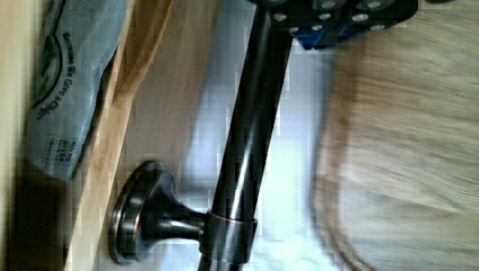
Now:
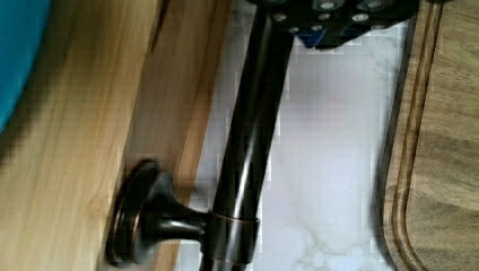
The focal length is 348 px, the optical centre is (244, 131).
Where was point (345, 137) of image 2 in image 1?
[279, 128]
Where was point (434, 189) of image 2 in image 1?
[364, 178]
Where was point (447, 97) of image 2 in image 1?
[377, 88]
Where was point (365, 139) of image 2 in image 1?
[298, 130]
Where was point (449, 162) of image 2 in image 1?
[379, 151]
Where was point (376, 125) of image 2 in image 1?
[309, 117]
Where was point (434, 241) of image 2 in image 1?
[364, 229]
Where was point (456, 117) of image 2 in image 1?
[386, 108]
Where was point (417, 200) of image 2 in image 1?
[347, 189]
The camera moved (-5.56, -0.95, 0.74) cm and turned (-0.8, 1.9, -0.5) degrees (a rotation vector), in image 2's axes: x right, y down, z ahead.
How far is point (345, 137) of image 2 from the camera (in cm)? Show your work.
Same point in image 1: (279, 128)
Lens distortion: small
With the camera's turn undone = (279, 128) rotated by (0.8, -1.9, 0.5) degrees = (267, 123)
Disparity in x = 267 − 345 = -78 px
Pixels from centre = 267 − 244 = 23 px
Depth = (focal length × move right − pixels from centre × move ahead) / disparity = (348 × (-5.56) − 23 × 0.74) / (-78) = (-1934.88 − 17.02) / (-78) = -1951.9 / (-78) = 25.0 cm
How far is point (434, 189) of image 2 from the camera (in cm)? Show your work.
Same point in image 1: (364, 178)
Lens distortion: small
With the camera's turn undone = (364, 178) rotated by (0.8, -1.9, 0.5) degrees = (351, 174)
Disparity in x = 351 − 434 = -83 px
Pixels from centre = 351 − 244 = 107 px
Depth = (focal length × move right − pixels from centre × move ahead) / disparity = (348 × (-5.56) − 107 × 0.74) / (-83) = (-1934.88 − 79.18) / (-83) = -2014.06 / (-83) = 24.3 cm
